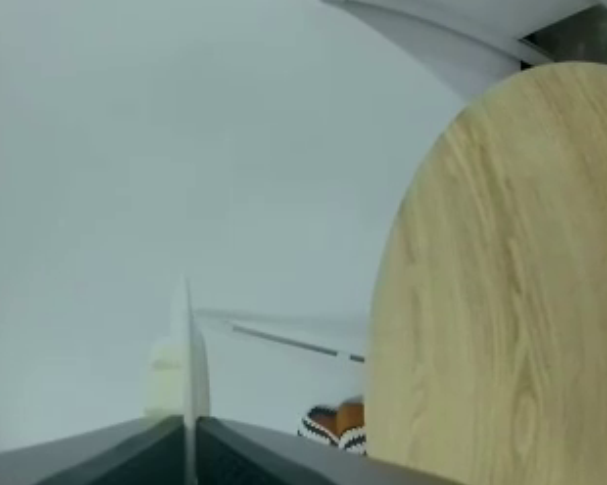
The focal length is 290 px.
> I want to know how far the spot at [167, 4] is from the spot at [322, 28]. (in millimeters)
442
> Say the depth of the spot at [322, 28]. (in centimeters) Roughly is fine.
78
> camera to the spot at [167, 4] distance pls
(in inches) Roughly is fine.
27
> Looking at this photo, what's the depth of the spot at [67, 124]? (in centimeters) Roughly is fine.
69
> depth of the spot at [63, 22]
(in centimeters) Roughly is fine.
62
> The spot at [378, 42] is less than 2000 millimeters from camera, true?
yes
